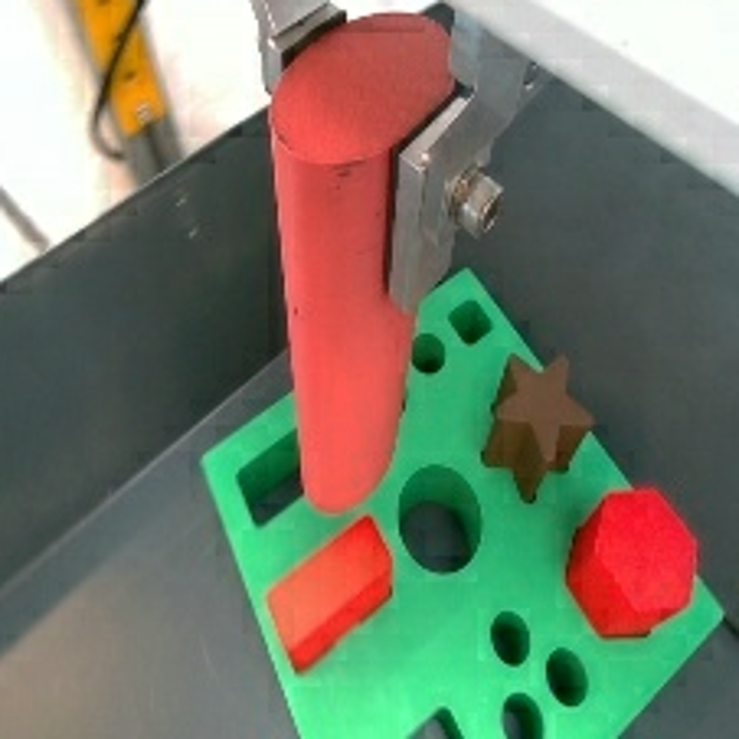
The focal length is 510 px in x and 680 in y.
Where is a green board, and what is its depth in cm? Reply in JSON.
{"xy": [495, 629], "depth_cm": 31.0}
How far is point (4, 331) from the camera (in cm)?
30.3
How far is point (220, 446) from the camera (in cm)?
34.8
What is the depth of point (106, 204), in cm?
39.6
